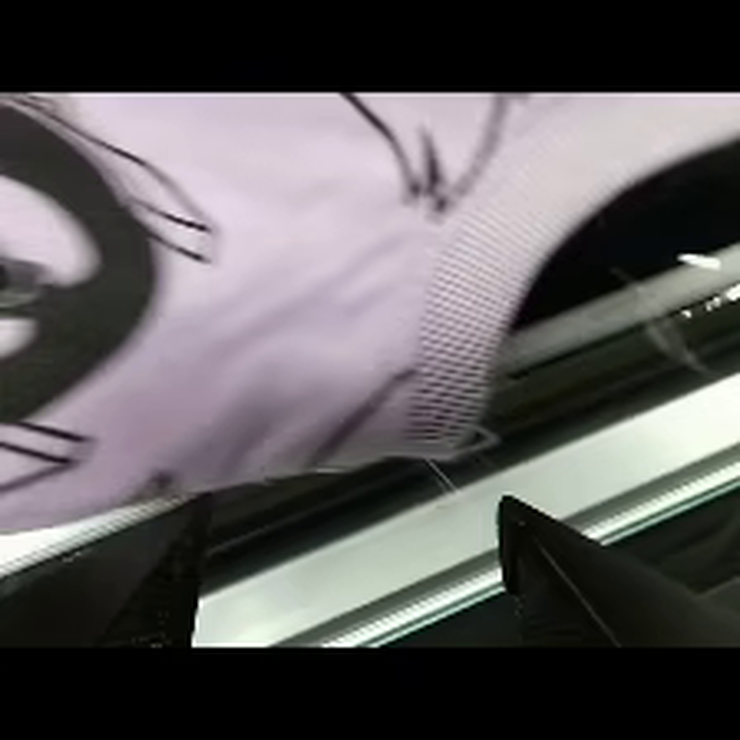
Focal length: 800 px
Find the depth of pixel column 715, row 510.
I'd say 26.1 cm.
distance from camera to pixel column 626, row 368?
That's 24.9 cm.
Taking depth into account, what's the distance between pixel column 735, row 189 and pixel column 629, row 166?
Around 3.9 cm, point to point.
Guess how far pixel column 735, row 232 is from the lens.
Depth: 24.5 cm.
